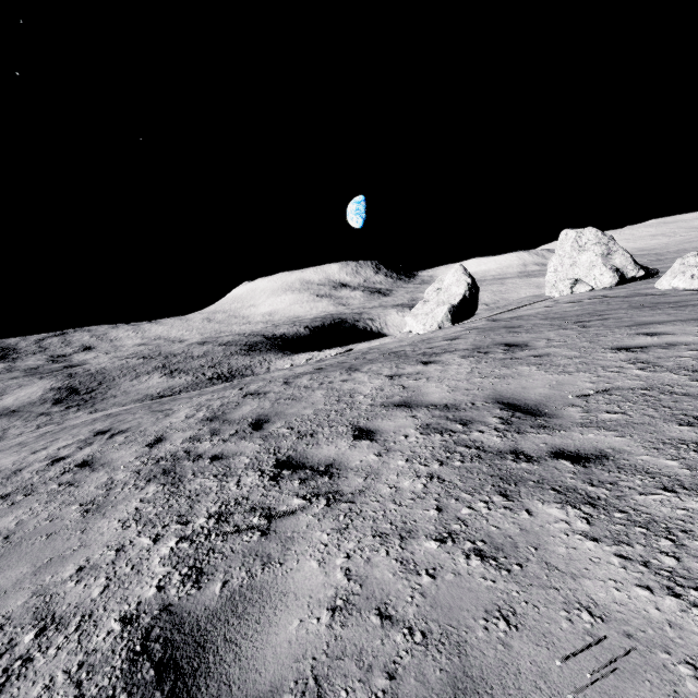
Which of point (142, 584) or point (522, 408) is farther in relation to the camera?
point (522, 408)

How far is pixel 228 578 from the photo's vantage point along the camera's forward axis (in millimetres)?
2285

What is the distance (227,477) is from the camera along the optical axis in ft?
13.1

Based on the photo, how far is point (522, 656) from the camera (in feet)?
4.81

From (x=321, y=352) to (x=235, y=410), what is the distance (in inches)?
2661

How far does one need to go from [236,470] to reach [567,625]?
347cm

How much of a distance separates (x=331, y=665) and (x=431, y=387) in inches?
187

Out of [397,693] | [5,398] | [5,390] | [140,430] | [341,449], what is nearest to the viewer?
[397,693]

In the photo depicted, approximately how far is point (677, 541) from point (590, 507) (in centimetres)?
45

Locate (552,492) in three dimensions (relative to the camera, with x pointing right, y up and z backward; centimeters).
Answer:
(148, -104, -253)

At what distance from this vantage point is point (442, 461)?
331cm

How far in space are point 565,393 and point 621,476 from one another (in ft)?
6.93

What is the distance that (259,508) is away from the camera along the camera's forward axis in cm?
312

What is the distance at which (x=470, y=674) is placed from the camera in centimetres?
143

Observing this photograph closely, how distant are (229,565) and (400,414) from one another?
3.03 m

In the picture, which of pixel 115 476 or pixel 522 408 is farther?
pixel 115 476

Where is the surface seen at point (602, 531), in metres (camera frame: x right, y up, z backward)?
(1.50, -1.08, -2.07)

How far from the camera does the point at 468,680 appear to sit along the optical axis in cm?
142

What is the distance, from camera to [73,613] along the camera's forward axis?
2.26m

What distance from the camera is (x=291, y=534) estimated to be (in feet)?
8.61

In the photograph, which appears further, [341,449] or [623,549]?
[341,449]

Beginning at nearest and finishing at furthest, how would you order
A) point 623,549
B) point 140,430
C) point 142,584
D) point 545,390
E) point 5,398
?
point 623,549 < point 142,584 < point 545,390 < point 140,430 < point 5,398

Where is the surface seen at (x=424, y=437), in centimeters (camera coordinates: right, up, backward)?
(86, -101, -396)
